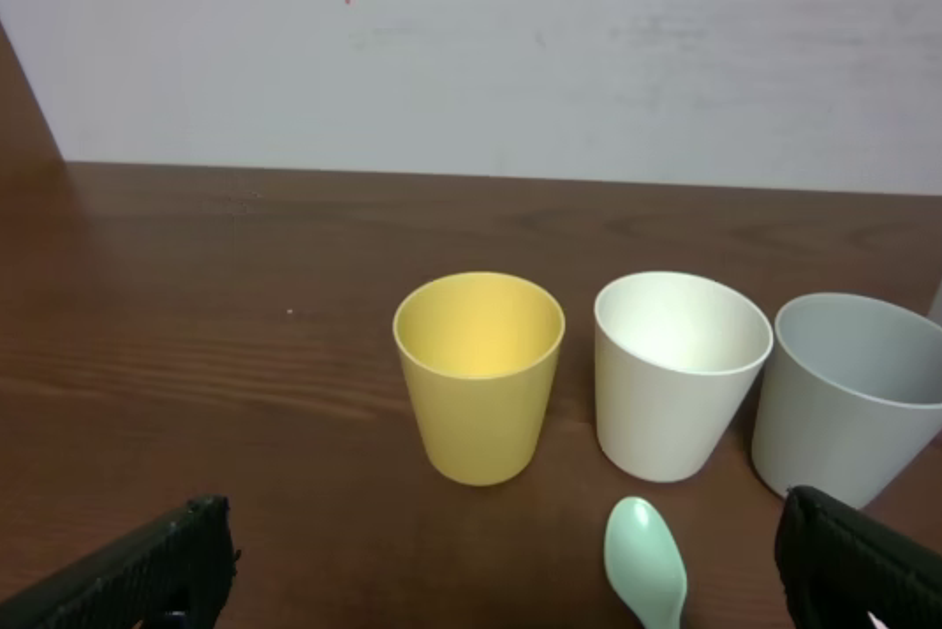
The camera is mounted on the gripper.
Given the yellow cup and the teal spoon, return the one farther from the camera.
the yellow cup

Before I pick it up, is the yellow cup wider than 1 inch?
yes

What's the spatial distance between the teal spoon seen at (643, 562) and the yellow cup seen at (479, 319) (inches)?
5.3 inches

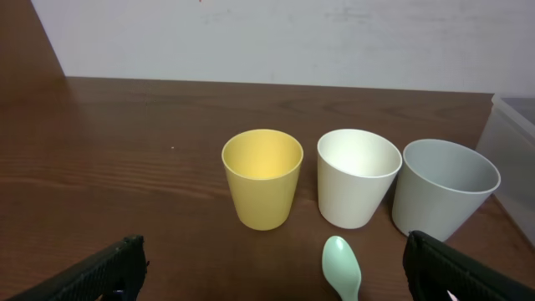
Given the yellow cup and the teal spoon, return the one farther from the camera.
the yellow cup

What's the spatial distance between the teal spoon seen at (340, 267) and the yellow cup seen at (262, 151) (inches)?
5.3 inches

